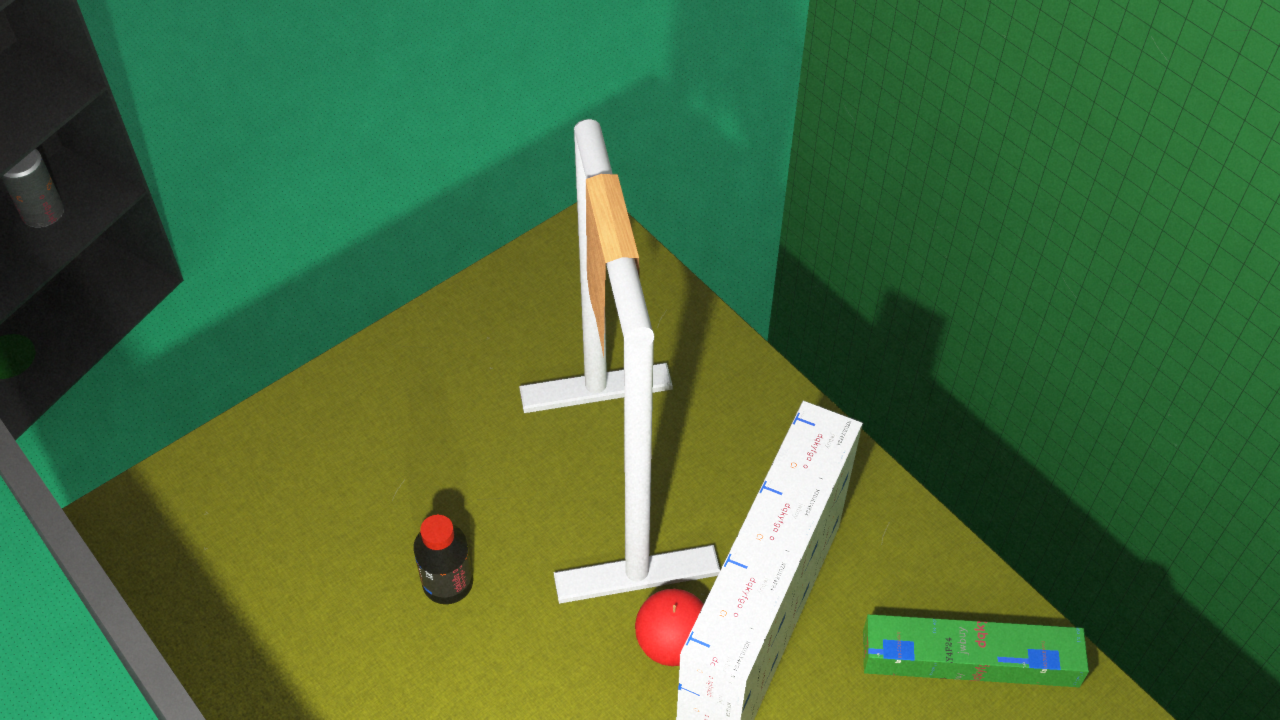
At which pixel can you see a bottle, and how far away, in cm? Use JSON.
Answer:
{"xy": [443, 560], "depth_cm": 138.9}

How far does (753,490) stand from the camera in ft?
5.011

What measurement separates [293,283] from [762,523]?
150.5cm

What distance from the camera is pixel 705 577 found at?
1.466 meters

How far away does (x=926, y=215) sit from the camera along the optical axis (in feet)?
6.126

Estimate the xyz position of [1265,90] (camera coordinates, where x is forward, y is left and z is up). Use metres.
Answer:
(1.353, -0.566, 0.244)

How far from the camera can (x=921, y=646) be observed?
1387 millimetres

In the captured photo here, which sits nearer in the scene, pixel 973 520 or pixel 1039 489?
pixel 1039 489

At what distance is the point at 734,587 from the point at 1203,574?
32.17 inches

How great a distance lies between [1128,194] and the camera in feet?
5.128

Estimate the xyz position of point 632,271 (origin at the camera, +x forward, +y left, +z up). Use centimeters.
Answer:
(117.7, 0.6, 7.0)

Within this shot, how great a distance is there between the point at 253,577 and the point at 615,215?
1.814 ft

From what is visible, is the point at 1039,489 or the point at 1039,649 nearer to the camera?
the point at 1039,649

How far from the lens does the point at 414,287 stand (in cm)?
258.4

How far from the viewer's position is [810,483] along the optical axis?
4.300 ft

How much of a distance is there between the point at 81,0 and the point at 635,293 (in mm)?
2268

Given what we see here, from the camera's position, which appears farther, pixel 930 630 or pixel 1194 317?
pixel 1194 317

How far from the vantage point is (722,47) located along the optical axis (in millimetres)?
2944
